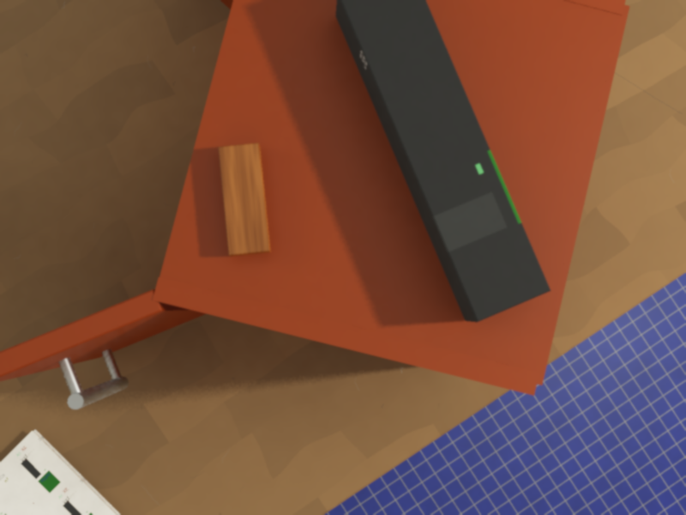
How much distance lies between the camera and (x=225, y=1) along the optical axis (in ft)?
2.504

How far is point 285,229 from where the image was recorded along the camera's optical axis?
1.592 feet

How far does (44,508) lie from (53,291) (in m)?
0.199

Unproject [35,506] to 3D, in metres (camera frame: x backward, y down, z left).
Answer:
(-0.735, 0.228, 0.281)

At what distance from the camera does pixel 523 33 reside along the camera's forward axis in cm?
49.8

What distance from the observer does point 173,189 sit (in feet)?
2.513

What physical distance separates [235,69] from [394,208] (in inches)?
5.08

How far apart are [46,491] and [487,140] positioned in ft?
1.706

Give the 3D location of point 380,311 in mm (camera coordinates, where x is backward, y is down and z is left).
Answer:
(-484, 32, -22)

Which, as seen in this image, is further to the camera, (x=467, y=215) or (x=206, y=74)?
(x=206, y=74)

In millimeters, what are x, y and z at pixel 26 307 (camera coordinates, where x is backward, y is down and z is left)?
(-754, 47, 297)

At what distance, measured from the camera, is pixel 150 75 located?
2.532 ft

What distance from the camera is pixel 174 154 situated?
768 millimetres

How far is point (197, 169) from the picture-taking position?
48.5 centimetres

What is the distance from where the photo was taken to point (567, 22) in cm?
49.9

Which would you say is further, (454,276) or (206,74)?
(206,74)

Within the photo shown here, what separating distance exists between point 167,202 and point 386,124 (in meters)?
0.349

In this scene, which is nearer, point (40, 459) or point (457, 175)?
point (457, 175)

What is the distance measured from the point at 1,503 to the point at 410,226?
1.621 feet

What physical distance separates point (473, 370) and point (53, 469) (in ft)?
1.463

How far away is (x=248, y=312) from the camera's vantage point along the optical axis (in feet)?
1.577
